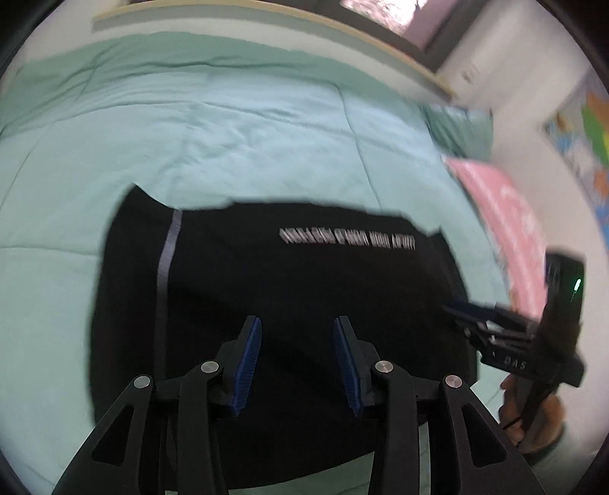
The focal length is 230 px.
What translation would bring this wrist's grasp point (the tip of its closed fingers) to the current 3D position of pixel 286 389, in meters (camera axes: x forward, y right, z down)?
(0.044, -0.013, 0.075)

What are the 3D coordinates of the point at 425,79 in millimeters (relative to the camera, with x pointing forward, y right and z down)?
(598, 467, -679)

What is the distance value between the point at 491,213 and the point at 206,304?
780mm

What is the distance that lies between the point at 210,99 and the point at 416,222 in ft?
1.631

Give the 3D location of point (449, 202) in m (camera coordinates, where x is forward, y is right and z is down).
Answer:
(0.539, 0.403, -0.154)

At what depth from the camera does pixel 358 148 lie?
1.577 feet

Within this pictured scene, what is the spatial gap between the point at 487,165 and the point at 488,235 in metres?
0.300

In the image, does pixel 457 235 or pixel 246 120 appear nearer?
pixel 246 120

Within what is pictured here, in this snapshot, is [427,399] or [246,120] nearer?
[427,399]

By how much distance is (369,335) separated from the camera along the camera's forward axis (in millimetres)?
210

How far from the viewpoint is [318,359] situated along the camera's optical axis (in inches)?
7.40

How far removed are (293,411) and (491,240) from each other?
70.2 cm

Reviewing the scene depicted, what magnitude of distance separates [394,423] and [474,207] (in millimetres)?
774

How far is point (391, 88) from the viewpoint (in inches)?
25.23

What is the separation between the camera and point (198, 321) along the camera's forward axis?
181 millimetres

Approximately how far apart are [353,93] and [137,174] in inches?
25.16

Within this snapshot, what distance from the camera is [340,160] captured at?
1.411 ft

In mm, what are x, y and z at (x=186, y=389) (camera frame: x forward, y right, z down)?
(61, -38, 43)

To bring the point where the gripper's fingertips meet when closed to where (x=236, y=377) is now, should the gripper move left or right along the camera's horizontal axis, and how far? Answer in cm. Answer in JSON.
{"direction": "left", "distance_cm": 2.3}

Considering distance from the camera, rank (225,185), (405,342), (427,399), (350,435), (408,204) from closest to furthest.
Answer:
(427,399) → (350,435) → (405,342) → (225,185) → (408,204)

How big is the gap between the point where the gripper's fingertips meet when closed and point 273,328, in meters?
0.072

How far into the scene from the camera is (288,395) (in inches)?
6.81

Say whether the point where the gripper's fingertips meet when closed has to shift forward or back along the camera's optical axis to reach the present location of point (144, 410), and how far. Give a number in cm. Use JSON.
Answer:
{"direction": "back", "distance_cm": 8.1}

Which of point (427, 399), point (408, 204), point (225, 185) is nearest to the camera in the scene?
point (427, 399)

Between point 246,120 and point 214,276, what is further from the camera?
point 246,120

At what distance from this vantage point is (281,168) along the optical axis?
1.166ft

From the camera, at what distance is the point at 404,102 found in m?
0.651
